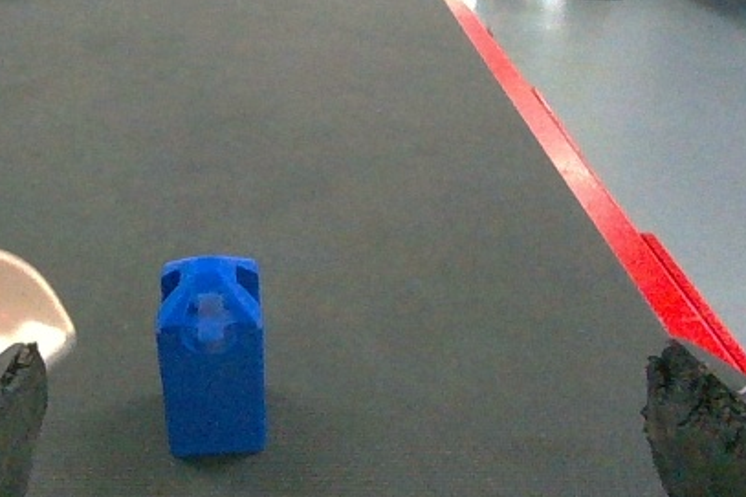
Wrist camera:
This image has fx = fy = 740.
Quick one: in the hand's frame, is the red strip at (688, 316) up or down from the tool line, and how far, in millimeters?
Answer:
207 millimeters down
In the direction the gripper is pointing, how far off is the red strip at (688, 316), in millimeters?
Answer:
268 millimeters
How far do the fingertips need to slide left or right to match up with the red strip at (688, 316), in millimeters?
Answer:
234 millimeters right
